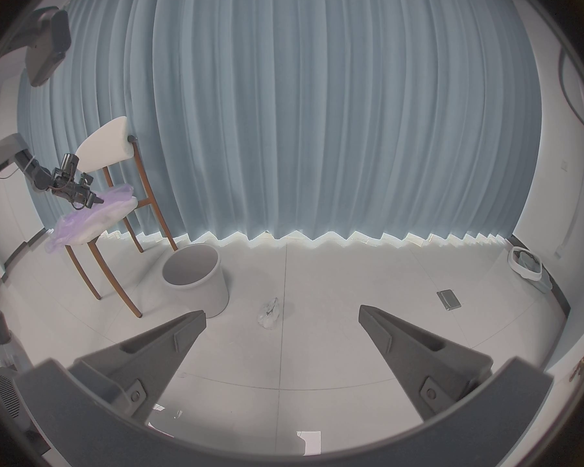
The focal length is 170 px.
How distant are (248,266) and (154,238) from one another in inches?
32.28

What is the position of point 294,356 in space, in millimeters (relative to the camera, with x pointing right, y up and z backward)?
(12, -414, -491)

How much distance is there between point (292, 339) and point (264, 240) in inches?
23.67

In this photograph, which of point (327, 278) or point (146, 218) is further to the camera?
point (146, 218)

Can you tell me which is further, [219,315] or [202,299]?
[219,315]

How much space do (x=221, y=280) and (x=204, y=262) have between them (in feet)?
0.486

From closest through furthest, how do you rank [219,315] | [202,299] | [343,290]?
[202,299] → [219,315] → [343,290]

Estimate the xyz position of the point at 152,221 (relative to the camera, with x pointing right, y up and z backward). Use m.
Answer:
(-0.970, 0.083, -0.948)

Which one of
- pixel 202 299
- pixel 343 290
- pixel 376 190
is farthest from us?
pixel 376 190

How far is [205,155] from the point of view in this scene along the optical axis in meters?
0.720

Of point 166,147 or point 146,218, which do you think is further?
point 146,218

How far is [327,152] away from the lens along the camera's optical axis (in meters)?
0.728

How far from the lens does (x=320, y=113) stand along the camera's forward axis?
2.030ft

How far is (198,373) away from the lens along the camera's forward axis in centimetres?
41.1

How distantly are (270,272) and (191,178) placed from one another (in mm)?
693

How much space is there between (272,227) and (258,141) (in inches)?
18.60

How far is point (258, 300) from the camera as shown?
26.47 inches

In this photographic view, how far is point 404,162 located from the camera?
72.5 cm

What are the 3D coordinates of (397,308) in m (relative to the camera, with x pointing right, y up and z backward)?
(0.452, -0.318, -0.617)

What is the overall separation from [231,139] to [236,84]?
252mm

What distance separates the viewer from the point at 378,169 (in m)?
0.772

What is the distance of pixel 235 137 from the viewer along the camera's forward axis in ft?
2.194

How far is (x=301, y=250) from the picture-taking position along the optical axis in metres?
0.942
